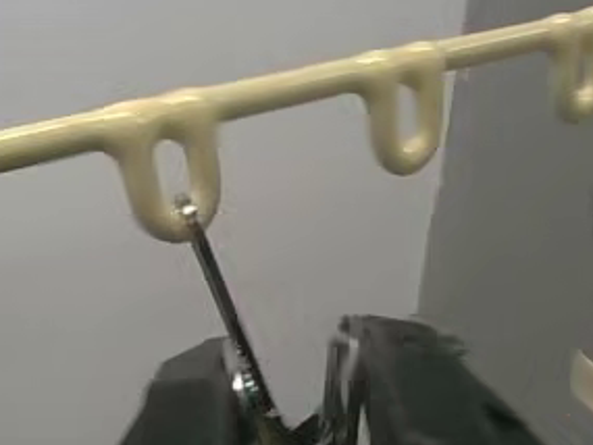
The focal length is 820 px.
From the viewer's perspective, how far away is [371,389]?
87 millimetres

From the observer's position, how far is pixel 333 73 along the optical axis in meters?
0.14

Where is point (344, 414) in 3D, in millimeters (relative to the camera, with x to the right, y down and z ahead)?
(6, 23, 97)

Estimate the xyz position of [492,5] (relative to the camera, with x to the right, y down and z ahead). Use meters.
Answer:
(0.176, -0.195, 0.788)

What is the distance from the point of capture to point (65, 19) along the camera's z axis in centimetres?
67.0

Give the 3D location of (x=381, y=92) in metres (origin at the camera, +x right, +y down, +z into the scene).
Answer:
(0.014, -0.021, 0.142)

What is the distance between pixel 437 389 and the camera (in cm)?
8.5

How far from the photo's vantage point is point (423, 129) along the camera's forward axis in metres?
0.15

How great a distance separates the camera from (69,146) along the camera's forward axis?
114 millimetres

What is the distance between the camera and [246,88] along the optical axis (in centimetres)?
13.1

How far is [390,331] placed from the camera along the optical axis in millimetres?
101

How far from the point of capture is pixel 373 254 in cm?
87.5
